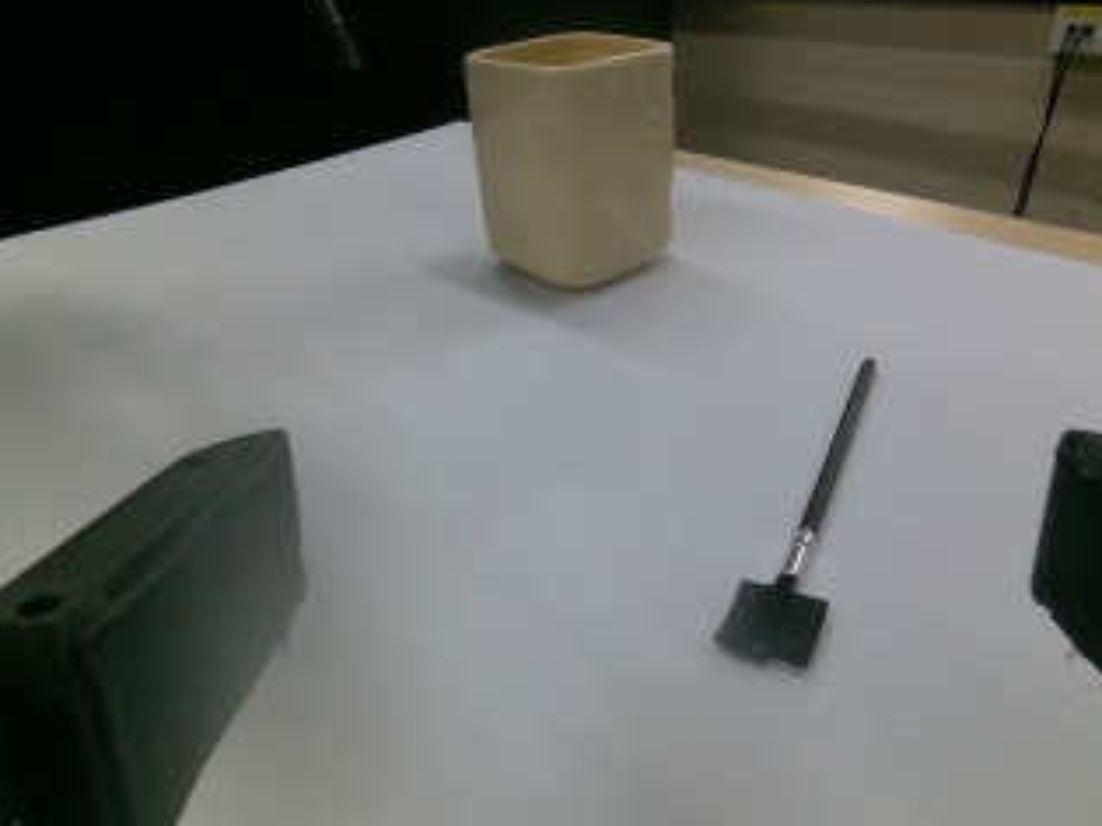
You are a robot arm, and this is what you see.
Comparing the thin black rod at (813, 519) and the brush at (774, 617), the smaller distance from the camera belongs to the brush.
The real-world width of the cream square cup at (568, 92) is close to 99 mm.
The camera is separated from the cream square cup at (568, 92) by 334 mm.
